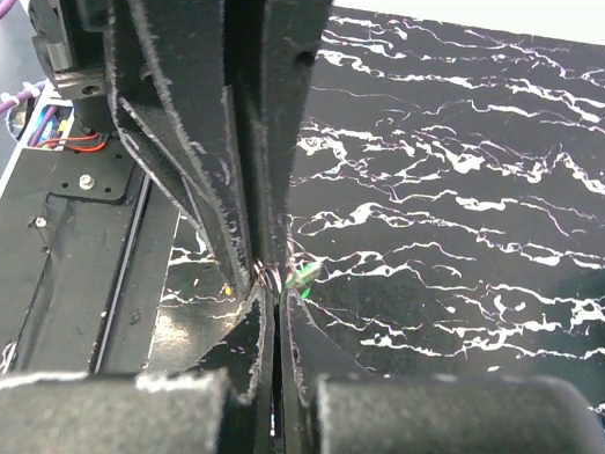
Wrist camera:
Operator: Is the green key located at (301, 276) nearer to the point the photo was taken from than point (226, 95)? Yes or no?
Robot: No.
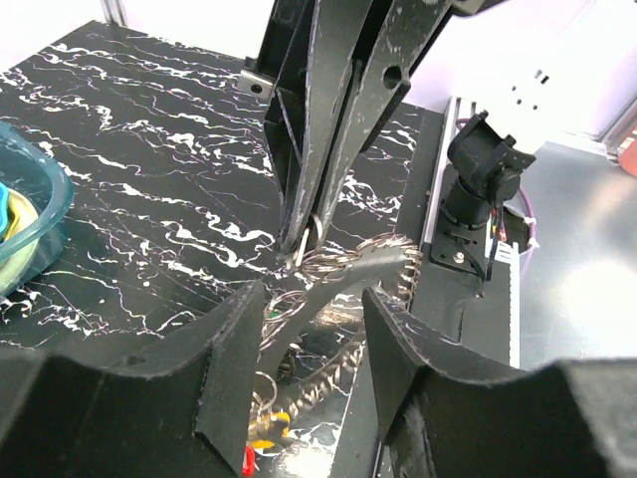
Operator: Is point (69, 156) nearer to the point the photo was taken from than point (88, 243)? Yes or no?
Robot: No.
